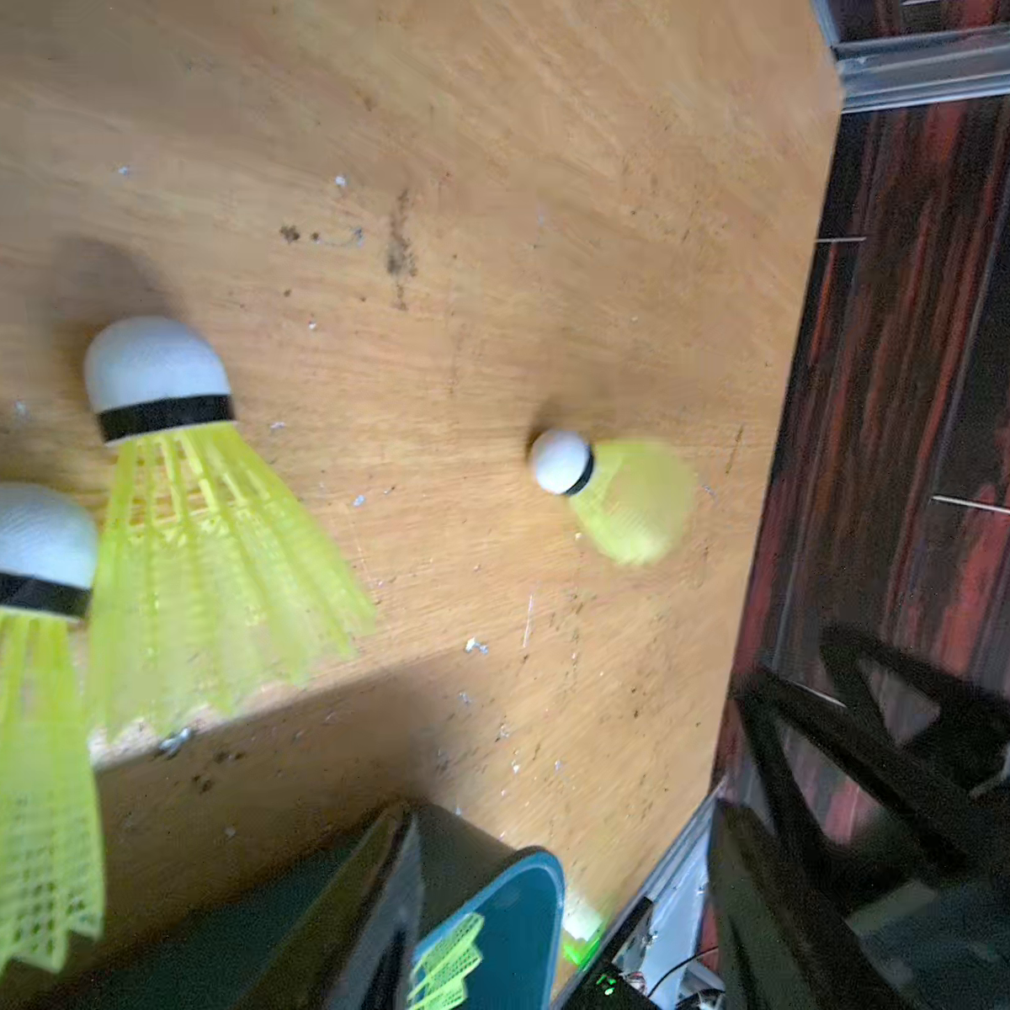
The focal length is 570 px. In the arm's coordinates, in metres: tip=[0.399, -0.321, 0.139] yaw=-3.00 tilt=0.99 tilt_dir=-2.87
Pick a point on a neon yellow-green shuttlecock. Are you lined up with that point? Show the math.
Neon yellow-green shuttlecock: pixel (617, 471)
Spot straight below the gripper: (188, 611)
Offset right in the picture ≈ 0.224 m
Offset up in the picture ≈ -0.016 m, after correcting for the viewing angle (in raw pixels, the point is above the landing spot)
Picture right, in the arm's axes = (cos(yaw), sin(yaw)) = (cos(-3.00), sin(-3.00)) = (-0.990, -0.141)
Picture up, in the arm's axes = (-sin(yaw), cos(yaw)) = (0.141, -0.990)
Move = offset right × picture right + offset up × picture up = 0.224 × (-0.990, -0.141) + (-0.016) × (0.141, -0.990) = (-0.224, -0.016) m
Target = tip + move = (0.399, -0.321) + (-0.224, -0.016) = (0.175, -0.337) m
Distance to move = √((-0.224)² + (-0.016)²) = 0.225 m
Lined up (within 0.02 m)? 0.225 ≥ 0.02, so no
